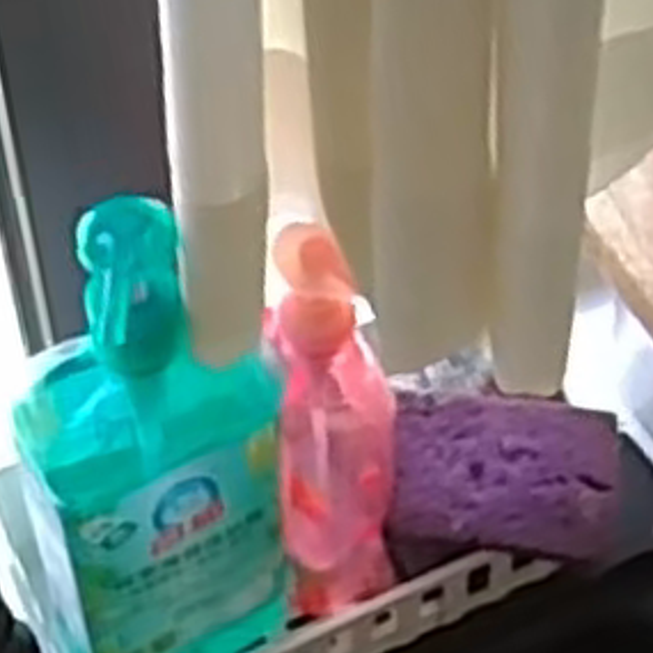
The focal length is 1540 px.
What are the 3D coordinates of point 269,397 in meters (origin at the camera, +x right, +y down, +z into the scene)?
(-0.022, 0.027, 0.592)

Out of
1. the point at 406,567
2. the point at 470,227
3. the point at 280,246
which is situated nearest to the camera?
the point at 470,227

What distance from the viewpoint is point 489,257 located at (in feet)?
1.629

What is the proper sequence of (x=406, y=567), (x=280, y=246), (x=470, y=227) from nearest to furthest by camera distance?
(x=470, y=227) < (x=280, y=246) < (x=406, y=567)

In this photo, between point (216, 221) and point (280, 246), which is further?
point (280, 246)

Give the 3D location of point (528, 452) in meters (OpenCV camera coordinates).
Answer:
(0.089, 0.055, 0.680)

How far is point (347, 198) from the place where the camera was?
20.11 inches

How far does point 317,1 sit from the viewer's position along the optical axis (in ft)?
1.496

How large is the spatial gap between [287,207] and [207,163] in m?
0.136

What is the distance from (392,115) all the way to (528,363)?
10.4 centimetres

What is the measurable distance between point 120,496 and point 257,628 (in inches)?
7.08

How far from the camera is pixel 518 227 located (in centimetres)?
48.5

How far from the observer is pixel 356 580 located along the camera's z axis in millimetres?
731

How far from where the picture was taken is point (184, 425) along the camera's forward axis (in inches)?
23.09

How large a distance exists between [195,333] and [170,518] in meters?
0.093

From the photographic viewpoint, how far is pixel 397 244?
499 millimetres

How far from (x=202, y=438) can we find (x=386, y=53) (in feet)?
0.654

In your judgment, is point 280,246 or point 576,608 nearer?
point 280,246

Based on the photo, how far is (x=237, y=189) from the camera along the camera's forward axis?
49.7 centimetres

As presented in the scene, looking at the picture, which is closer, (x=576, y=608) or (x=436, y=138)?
(x=436, y=138)

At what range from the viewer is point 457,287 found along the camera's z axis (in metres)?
0.505

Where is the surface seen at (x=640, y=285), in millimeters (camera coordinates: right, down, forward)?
(143, -19, 695)

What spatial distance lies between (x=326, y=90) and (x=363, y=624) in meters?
0.308
